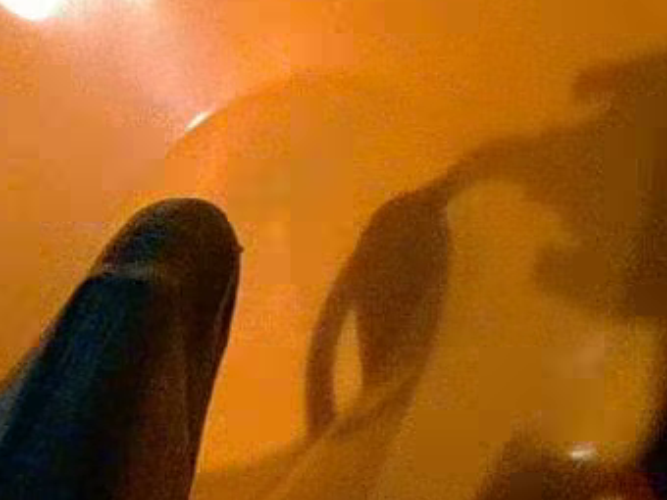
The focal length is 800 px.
Between the point at [554, 406] and the point at [163, 22], which is at greater depth?
Answer: The point at [163, 22]
Which has the larger distance to the camera, the point at [577, 453] or the point at [383, 200]?
Answer: The point at [383, 200]
Guess how far the point at [114, 124] is from the lens. A rough figure will do. Say it as you would aloud.
Answer: Two hundred three millimetres
the depth at the point at [652, 373]? A rough figure will do. Say it as you would aloud.
Answer: Sixty-seven millimetres
At what distance from the camera does the point at [505, 469] appear? A rough figure will do. Say it as you would aloud.
Answer: Sixty-three millimetres
I want to know how far the point at [505, 469] is from the point at [383, 200]. A rough figure will do. Say it as you would aloud.
Answer: Ninety-six millimetres
